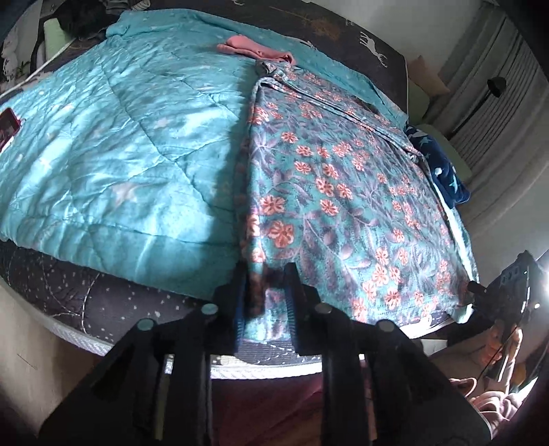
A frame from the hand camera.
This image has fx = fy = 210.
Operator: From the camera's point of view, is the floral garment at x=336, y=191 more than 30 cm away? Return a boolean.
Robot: False
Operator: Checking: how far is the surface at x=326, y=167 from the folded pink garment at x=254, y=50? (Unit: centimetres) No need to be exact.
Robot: About 39 cm
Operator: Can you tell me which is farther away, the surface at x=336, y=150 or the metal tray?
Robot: I can't see the metal tray here.
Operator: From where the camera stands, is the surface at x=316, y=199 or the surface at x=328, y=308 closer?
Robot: The surface at x=328, y=308
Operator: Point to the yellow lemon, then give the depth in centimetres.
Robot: The camera can't see the yellow lemon from here.
